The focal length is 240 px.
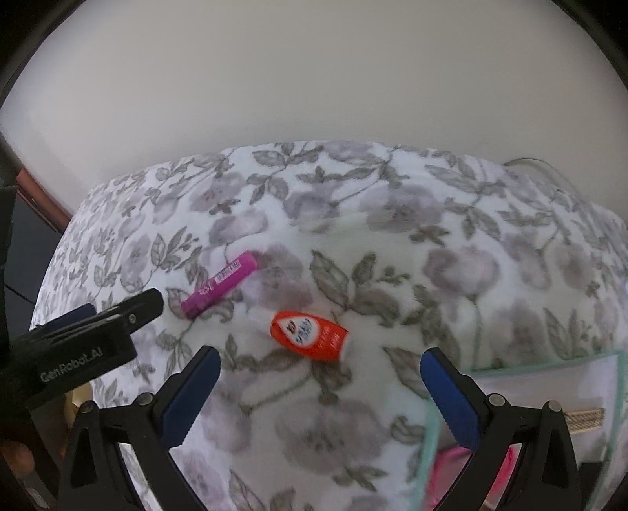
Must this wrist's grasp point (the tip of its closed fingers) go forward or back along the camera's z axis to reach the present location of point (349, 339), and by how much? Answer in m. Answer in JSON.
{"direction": "forward", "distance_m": 0.034}

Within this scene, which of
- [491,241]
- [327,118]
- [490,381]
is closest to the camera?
[490,381]

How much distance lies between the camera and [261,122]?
0.905 ft

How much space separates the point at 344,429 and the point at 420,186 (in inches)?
8.62

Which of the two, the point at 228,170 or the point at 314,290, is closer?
the point at 314,290

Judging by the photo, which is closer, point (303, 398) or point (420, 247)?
point (303, 398)

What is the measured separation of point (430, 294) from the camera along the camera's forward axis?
165mm

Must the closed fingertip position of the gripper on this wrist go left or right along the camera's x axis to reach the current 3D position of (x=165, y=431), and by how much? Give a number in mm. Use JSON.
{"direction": "left", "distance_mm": 51}

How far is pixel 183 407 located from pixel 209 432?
4.45 inches

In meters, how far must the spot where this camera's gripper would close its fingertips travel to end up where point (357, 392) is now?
0.051

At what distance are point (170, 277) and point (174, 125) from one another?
27.5 centimetres

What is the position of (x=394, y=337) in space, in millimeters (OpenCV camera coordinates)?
(53, 42, 158)

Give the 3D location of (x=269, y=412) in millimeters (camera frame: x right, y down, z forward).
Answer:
(-34, 95, 150)

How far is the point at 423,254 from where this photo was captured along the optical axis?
0.589 feet

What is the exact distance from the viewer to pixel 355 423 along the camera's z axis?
5.43 inches

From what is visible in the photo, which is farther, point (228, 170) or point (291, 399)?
point (228, 170)

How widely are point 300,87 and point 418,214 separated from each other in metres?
0.206

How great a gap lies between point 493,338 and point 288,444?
16.7cm

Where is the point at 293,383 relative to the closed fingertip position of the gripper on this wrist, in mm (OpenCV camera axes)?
(-18, 37, 27)

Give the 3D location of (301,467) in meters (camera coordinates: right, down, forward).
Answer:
(-0.012, 0.131, 0.129)

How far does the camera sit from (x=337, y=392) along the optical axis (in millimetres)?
149

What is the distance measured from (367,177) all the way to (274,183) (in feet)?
0.322

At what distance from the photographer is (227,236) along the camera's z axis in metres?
0.224

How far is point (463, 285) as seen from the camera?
0.163 meters

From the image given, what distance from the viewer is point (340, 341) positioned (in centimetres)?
14.5

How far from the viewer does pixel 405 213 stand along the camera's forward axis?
19.9 centimetres

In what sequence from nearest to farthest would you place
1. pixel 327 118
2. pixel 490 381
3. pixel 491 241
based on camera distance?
pixel 490 381 < pixel 491 241 < pixel 327 118
